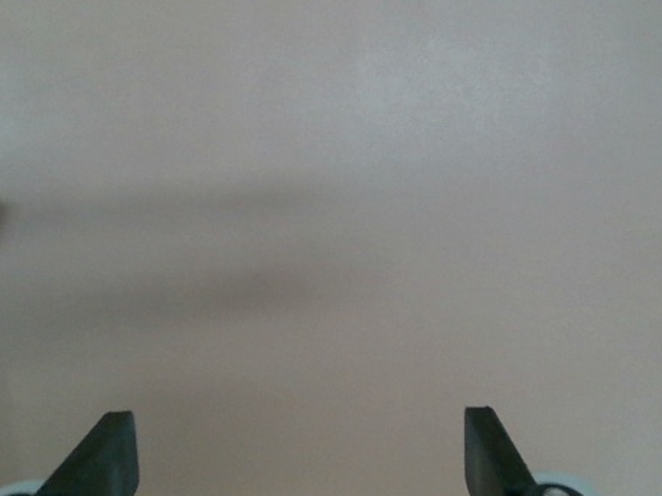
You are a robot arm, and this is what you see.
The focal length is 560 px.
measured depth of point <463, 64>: 545 millimeters
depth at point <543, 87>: 548 millimeters
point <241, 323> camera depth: 601 millimeters
